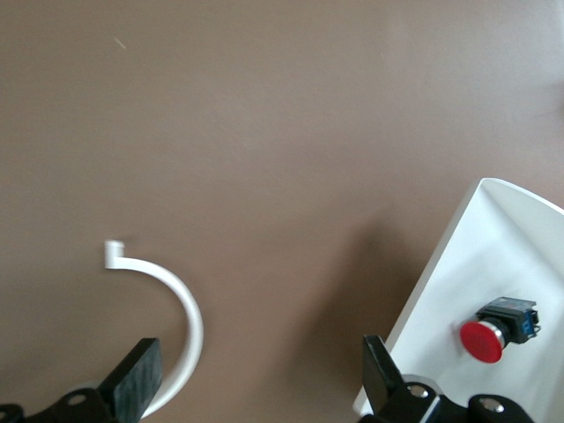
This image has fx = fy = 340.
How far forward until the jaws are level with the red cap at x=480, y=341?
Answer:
0.143 m
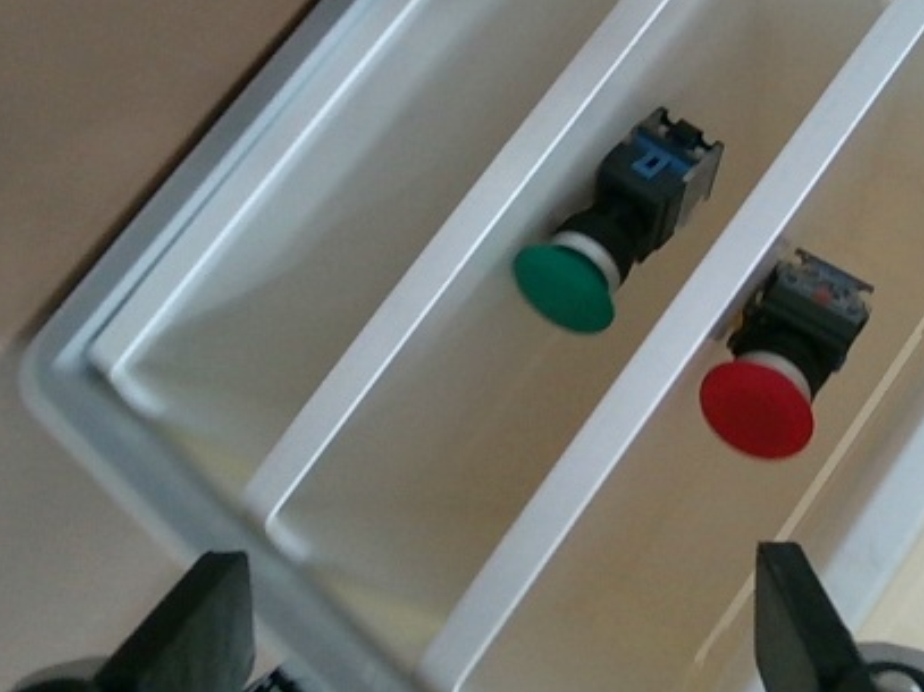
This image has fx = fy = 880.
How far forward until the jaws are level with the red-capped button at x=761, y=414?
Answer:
0.122 m
